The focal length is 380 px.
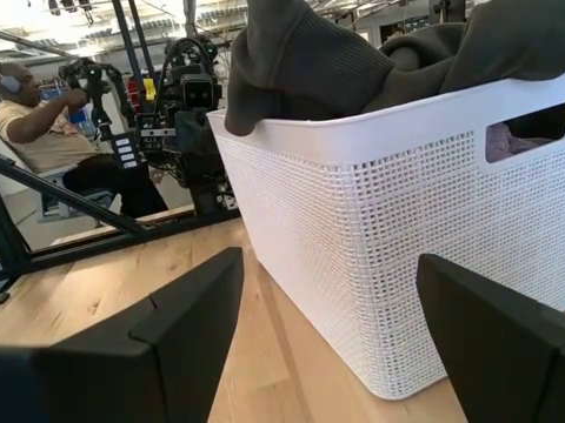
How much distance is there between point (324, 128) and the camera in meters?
0.188

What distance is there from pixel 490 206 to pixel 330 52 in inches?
5.43

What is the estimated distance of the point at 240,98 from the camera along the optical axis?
10.18 inches

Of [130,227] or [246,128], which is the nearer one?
[246,128]

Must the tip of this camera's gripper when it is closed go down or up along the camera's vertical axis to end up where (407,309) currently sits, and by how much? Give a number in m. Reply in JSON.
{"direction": "down", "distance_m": 0.044}

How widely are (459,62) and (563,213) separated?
0.480 feet

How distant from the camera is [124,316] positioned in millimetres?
67

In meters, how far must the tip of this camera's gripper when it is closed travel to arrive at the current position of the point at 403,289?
0.143

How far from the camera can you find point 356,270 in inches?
8.85

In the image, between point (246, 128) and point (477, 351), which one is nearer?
point (477, 351)

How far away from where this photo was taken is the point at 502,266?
0.261 metres

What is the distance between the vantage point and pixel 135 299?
524mm

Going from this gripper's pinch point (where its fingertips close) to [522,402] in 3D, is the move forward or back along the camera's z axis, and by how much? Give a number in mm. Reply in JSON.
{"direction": "back", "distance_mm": 45}

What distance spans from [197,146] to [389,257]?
0.414 meters

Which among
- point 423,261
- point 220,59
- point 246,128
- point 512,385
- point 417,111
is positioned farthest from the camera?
point 220,59

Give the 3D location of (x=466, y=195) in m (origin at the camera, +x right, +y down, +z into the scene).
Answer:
(0.111, -0.010, 0.225)

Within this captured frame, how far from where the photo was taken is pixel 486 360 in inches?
2.89

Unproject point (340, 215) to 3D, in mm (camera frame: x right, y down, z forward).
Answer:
(32, 2, 209)

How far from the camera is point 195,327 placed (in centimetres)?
7.2

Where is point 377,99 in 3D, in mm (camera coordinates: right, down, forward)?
(59, -70, 236)

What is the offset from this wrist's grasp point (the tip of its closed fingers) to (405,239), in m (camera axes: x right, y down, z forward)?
(0.058, -0.003, 0.112)

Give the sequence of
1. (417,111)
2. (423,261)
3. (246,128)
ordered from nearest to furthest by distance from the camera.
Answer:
(423,261) < (417,111) < (246,128)

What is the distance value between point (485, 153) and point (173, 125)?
0.465m

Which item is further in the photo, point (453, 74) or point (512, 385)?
point (453, 74)

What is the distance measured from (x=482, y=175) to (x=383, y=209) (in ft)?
0.226

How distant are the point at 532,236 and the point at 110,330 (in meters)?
0.286

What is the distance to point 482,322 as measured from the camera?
0.075m
